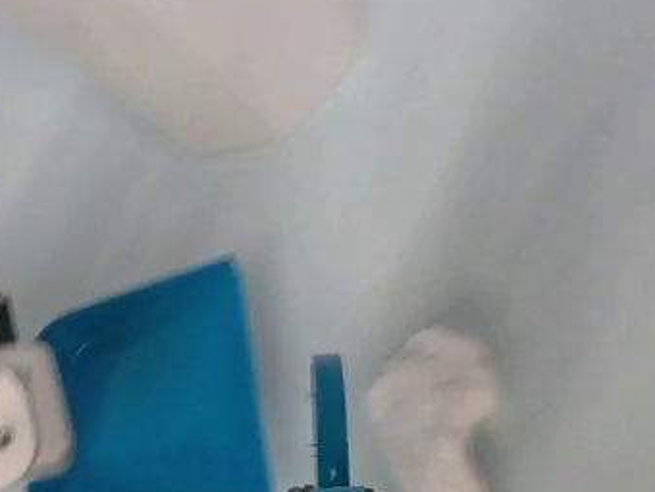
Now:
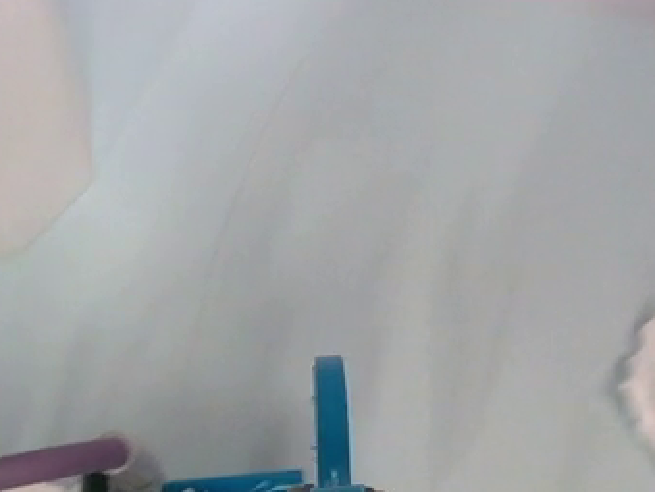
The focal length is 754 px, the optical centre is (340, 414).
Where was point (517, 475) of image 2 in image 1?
out of view
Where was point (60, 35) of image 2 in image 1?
out of view
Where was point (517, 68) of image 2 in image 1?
out of view
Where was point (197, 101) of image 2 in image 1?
out of view
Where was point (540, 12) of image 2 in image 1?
out of view
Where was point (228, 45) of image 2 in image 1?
out of view
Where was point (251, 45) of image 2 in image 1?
out of view
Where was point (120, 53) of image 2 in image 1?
out of view
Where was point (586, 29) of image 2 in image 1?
out of view
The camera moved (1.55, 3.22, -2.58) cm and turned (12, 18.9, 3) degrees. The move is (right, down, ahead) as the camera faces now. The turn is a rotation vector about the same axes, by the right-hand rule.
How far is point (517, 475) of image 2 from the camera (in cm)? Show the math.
Same point in image 1: out of view, so can't triangulate
Depth by eye ≈ 37.1 cm
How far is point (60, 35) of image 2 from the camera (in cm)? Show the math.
Same point in image 1: out of view, so can't triangulate
Depth by eye ≈ 40.6 cm
